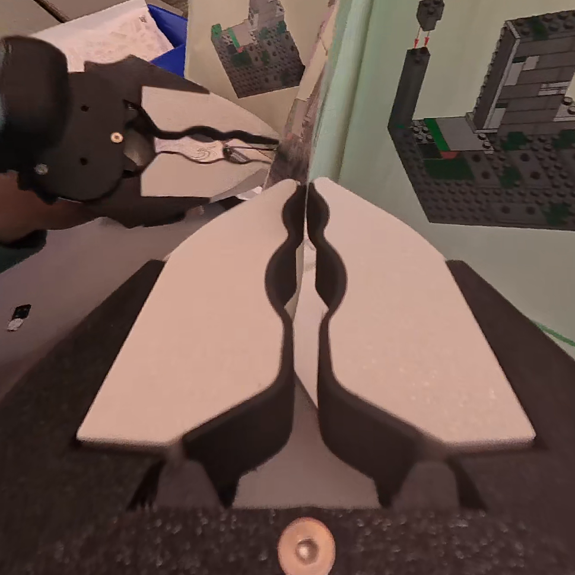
Camera distance of the spot at (548, 82)?
About 170 mm.
Is the separation between the spot at (253, 400) and the camera under 100 mm? (yes/no)
Yes.
Which is nearer to us in this shot, the spot at (24, 264) or the spot at (39, 232)?
The spot at (39, 232) is closer.
Is the spot at (471, 95) or the spot at (371, 64) the nearer one?
That's the spot at (471, 95).
how far is it the spot at (24, 264) to the spot at (440, 192)
Approximately 541 mm.
what depth is the spot at (440, 192) at
Approximately 223 mm.
Now find how far the spot at (471, 95) is from the spot at (253, 400).
178 mm or so.
